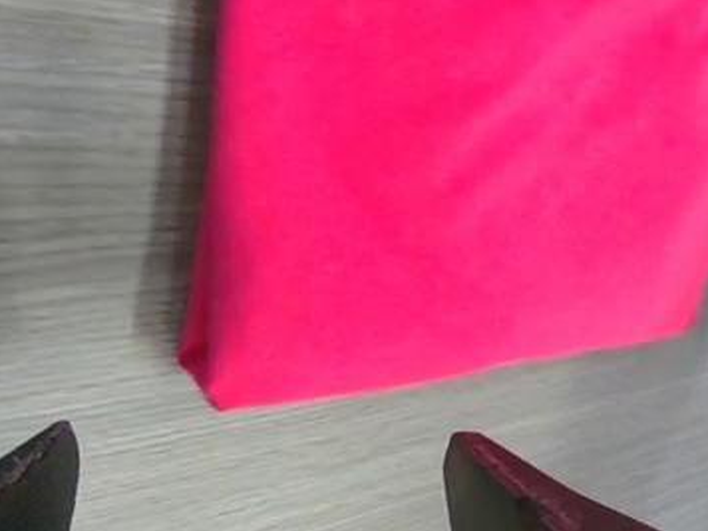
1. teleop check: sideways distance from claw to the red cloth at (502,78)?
5.7 centimeters right
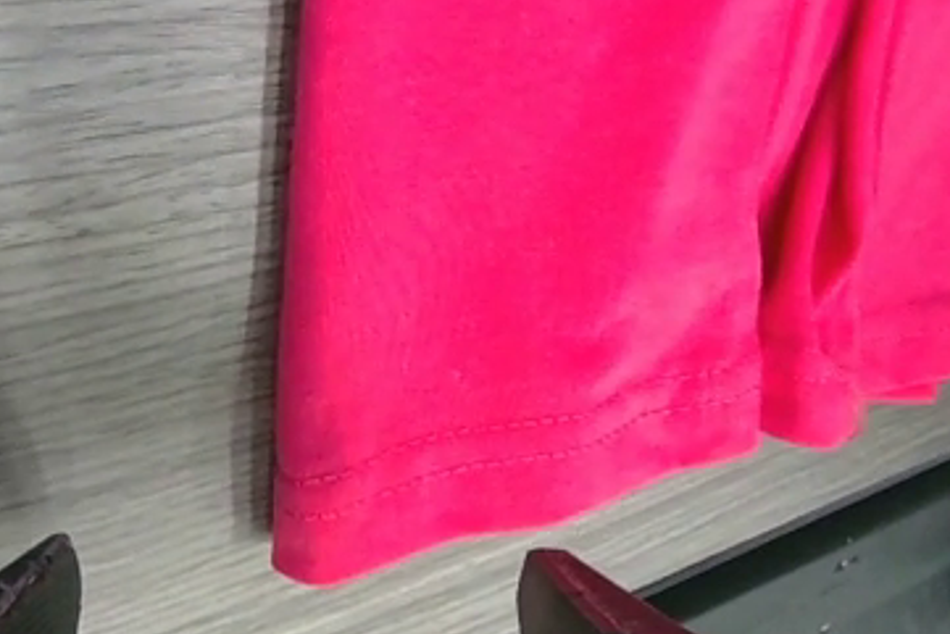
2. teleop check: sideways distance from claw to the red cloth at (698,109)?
6.6 centimeters right
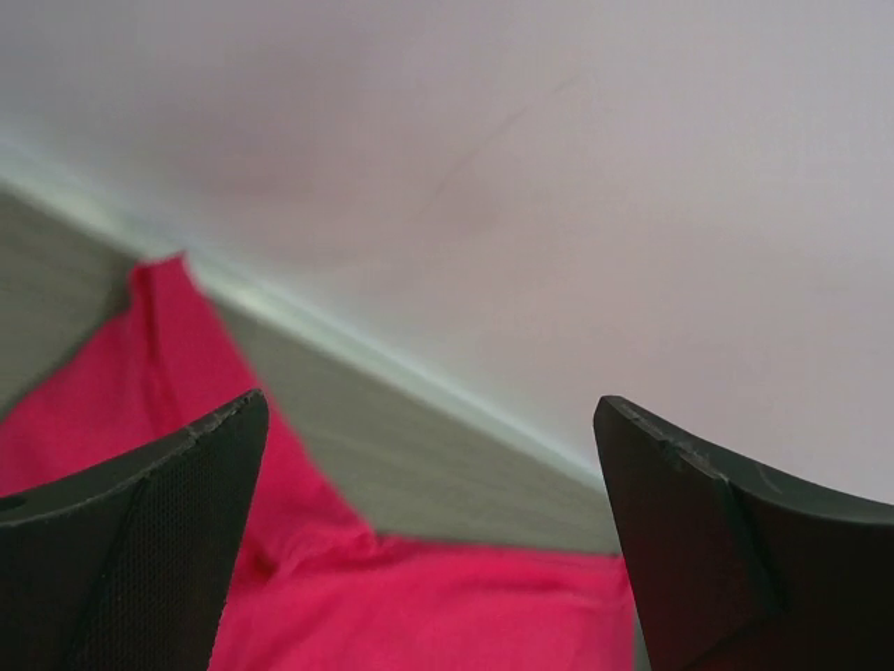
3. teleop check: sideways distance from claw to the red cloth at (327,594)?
5.9 centimeters left
